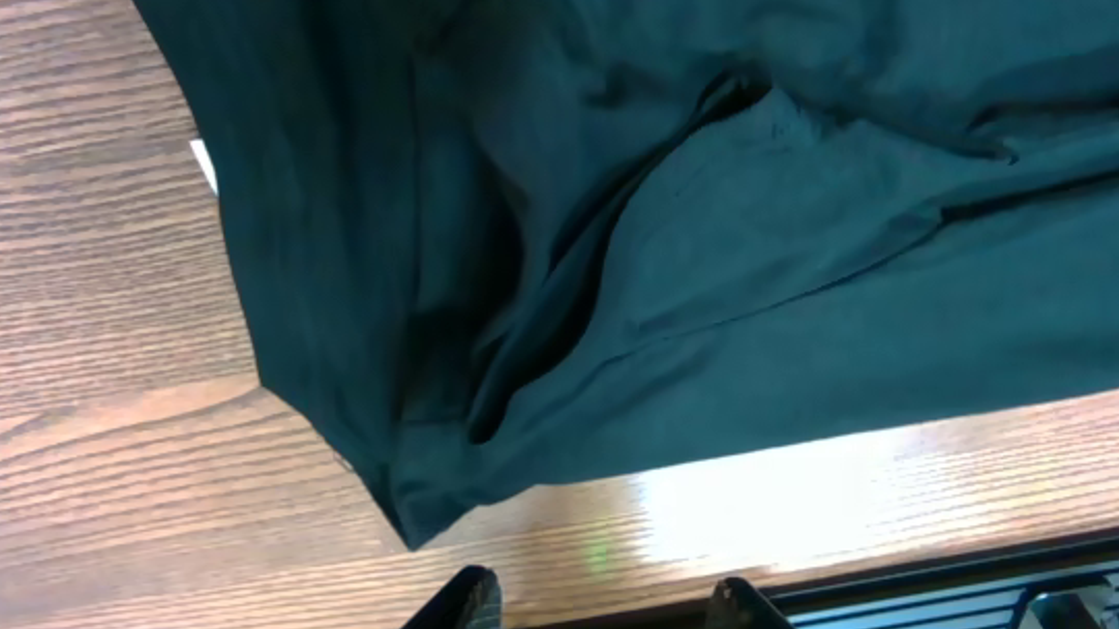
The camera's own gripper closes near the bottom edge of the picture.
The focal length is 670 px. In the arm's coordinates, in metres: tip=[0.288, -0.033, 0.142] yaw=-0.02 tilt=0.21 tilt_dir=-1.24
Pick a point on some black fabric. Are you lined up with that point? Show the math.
Black fabric: pixel (650, 228)
Spot straight below the gripper: (573, 185)
Error right in the picture ≈ 0.025 m
Error up in the picture ≈ -0.014 m
Picture right, in the arm's axes = (cos(yaw), sin(yaw)) = (cos(-0.02), sin(-0.02)) = (1.000, -0.020)
Picture up, in the arm's axes = (-sin(yaw), cos(yaw)) = (0.020, 1.000)
Move = error right * picture right + error up * picture up = 0.025 * (1.000, -0.020) + (-0.014) * (0.020, 1.000) = (0.025, -0.015) m
Target = tip + move = (0.288, -0.033) + (0.025, -0.015) = (0.313, -0.048) m
Distance to move = sqrt(0.025^2 + (-0.015)^2) = 0.029 m
Lined up (within 0.02 m)? 0.029 >= 0.02, so no
